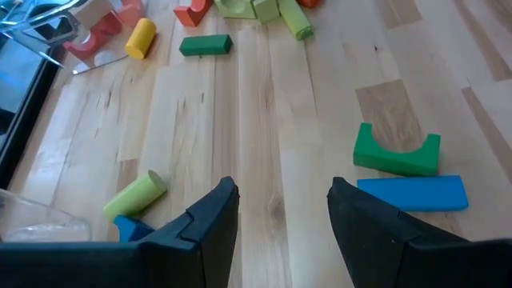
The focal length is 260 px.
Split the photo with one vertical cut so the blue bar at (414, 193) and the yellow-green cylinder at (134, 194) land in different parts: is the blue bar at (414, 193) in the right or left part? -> Right
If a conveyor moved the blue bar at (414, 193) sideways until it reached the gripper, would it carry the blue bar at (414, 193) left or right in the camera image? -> Left
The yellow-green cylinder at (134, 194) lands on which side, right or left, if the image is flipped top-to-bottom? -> Left
